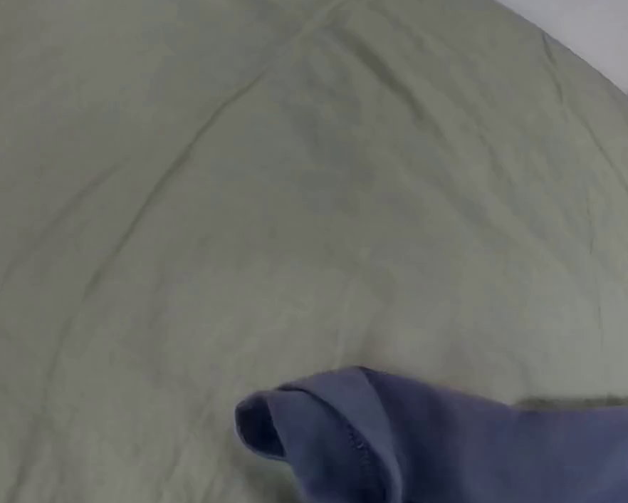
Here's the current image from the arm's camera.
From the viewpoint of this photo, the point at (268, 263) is 16.3cm away.
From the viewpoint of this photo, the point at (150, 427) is 11.4cm away.
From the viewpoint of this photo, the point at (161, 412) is 11.8cm away.
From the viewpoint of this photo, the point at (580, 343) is 19.2cm away.
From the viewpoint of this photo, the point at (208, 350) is 13.5cm away.
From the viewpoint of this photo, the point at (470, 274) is 19.5cm away.
